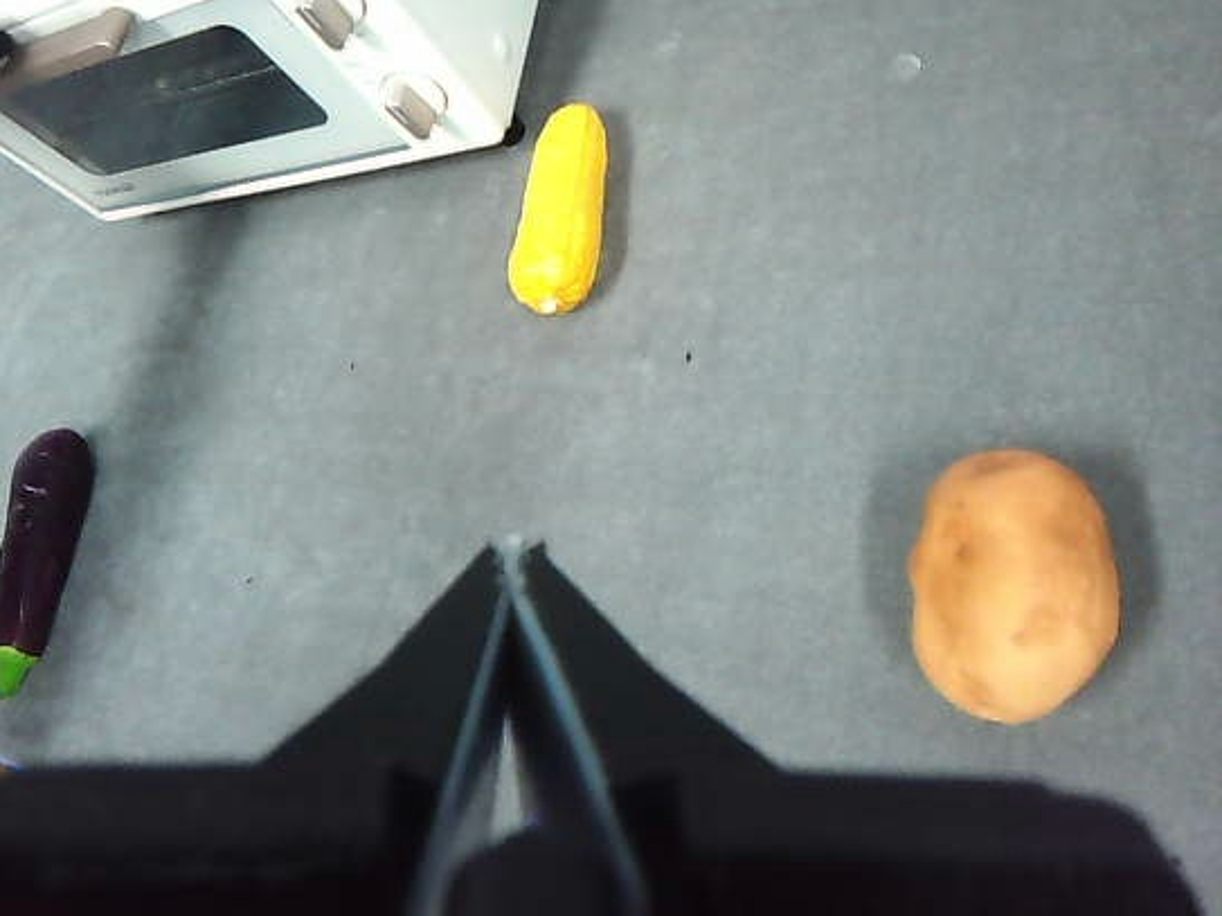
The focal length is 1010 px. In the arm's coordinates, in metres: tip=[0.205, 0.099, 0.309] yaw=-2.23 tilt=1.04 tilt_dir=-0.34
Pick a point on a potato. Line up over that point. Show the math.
Potato: at (1013, 584)
Where the gripper would land: (909, 873)
Error right in the picture ≈ 0.058 m
Error up in the picture ≈ 0.073 m
Picture right, in the arm's axes = (cos(yaw), sin(yaw)) = (cos(-2.23), sin(-2.23)) = (-0.612, -0.790)
Picture up, in the arm's axes = (-sin(yaw), cos(yaw)) = (0.790, -0.612)
Move = error right * picture right + error up * picture up = 0.058 * (-0.612, -0.790) + 0.073 * (0.790, -0.612) = (0.022, -0.090) m
Target = tip + move = (0.205, 0.099) + (0.022, -0.090) = (0.227, 0.009) m
Distance to move = sqrt(0.022^2 + (-0.090)^2) = 0.093 m
Lined up before the move (within 0.02 m)? 0.093 >= 0.02, so no
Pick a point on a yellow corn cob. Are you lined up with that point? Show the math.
Yellow corn cob: at (559, 205)
Where the gripper would land: (909, 873)
Error right in the picture ≈ -0.103 m
Error up in the picture ≈ 0.312 m
Picture right, in the arm's axes = (cos(yaw), sin(yaw)) = (cos(-2.23), sin(-2.23)) = (-0.612, -0.790)
Picture up, in the arm's axes = (-sin(yaw), cos(yaw)) = (0.790, -0.612)
Move = error right * picture right + error up * picture up = -0.103 * (-0.612, -0.790) + 0.312 * (0.790, -0.612) = (0.310, -0.110) m
Target = tip + move = (0.205, 0.099) + (0.310, -0.110) = (0.515, -0.011) m
Distance to move = sqrt(0.310^2 + (-0.110)^2) = 0.329 m
Lined up (within 0.02 m)? 0.329 >= 0.02, so no
